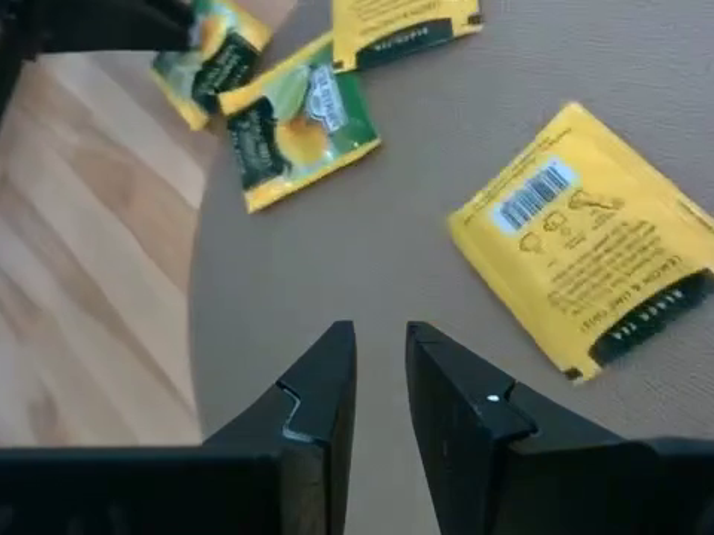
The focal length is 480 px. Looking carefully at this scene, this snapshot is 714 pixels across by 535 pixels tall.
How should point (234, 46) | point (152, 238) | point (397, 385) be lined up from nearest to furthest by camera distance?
1. point (397, 385)
2. point (234, 46)
3. point (152, 238)

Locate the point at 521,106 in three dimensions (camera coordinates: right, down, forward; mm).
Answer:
(62, -61, 184)

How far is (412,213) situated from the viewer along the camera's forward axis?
0.666ft

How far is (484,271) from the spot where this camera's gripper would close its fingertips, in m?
0.087

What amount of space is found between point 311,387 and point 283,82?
0.631 feet

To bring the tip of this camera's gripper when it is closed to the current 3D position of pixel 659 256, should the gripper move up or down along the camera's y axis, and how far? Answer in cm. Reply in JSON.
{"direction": "up", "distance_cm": 2.2}

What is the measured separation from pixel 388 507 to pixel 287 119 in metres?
0.180

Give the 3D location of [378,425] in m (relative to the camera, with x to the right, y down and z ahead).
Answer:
(0.009, 0.067, 0.205)

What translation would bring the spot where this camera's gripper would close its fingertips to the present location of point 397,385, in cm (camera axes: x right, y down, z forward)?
(1.0, 3.1, 9.2)

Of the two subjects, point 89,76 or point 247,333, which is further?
point 89,76

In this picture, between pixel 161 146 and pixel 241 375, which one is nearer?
pixel 241 375

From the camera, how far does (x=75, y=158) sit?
0.332 metres

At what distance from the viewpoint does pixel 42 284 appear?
1.124 ft

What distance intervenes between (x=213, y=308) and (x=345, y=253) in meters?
0.086

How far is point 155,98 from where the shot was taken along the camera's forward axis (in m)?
0.292

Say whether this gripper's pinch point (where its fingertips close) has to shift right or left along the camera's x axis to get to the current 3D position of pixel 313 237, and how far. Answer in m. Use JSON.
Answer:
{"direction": "left", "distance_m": 0.028}

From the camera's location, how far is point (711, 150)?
0.155 metres

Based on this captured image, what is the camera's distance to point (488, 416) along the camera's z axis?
66 mm

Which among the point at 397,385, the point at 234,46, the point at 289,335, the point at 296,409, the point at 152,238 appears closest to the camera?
the point at 296,409

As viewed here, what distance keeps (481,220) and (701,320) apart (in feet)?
0.252

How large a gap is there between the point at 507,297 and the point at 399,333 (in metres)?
0.047

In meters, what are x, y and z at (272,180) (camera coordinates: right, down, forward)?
(-0.042, -0.043, 0.237)

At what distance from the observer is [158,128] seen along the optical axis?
289 mm

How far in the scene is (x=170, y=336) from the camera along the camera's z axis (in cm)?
27.2

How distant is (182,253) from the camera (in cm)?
27.1

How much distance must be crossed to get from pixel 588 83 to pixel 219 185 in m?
0.181

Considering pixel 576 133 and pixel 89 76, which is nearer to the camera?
pixel 576 133
